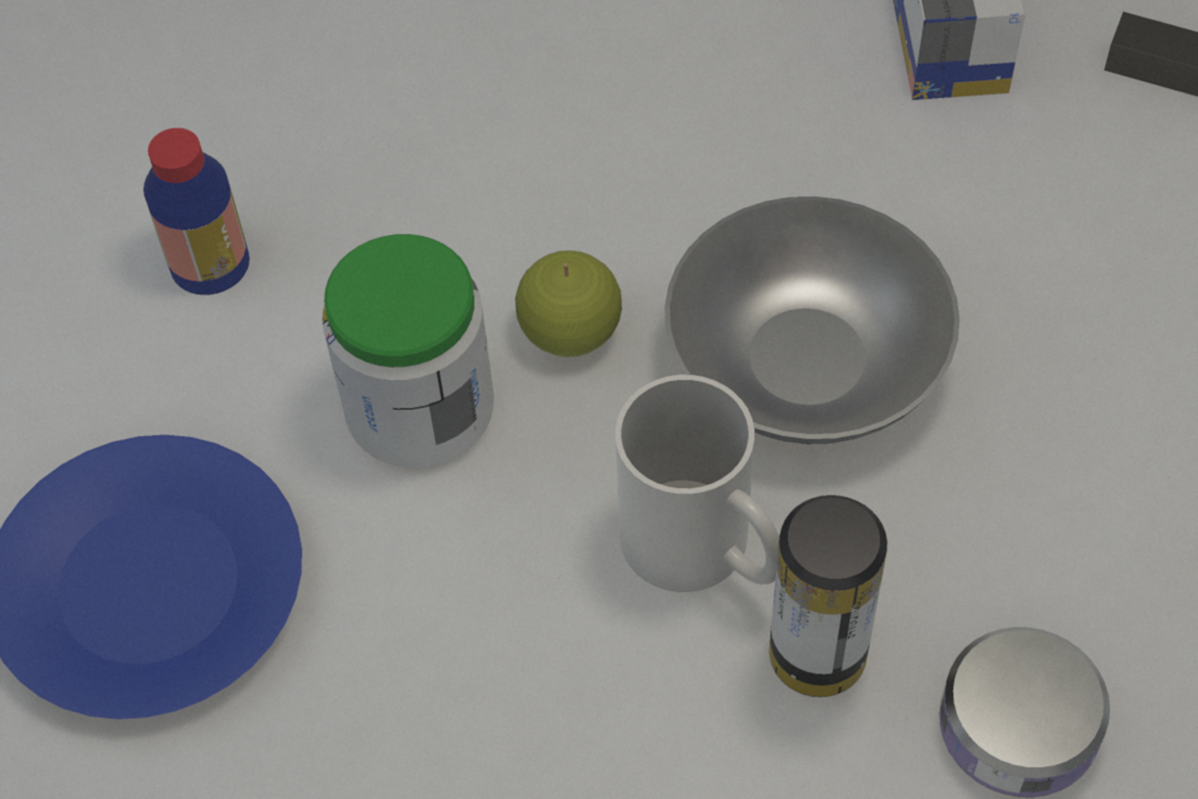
the plate near (x=145, y=576) distance from the can near (x=825, y=594): 394 mm.
the surface at (x=631, y=518) z-depth: 1127 mm.
excess range of the surface at (x=94, y=285) relative to the can near (x=825, y=594): 264 mm.
